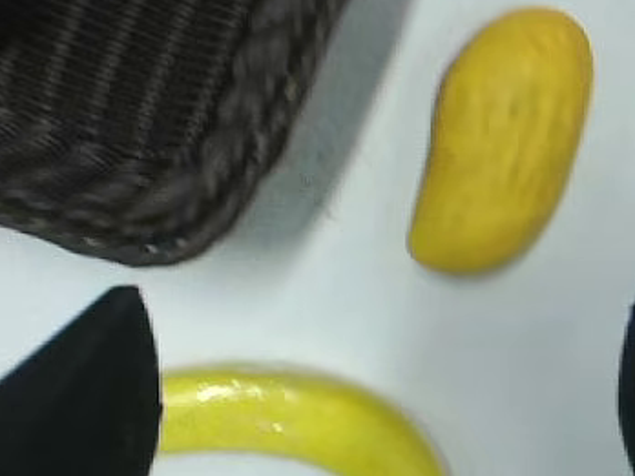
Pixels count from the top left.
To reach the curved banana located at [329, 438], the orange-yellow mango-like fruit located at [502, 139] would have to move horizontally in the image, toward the left.
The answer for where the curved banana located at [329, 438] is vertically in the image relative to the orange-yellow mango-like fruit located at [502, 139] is down.
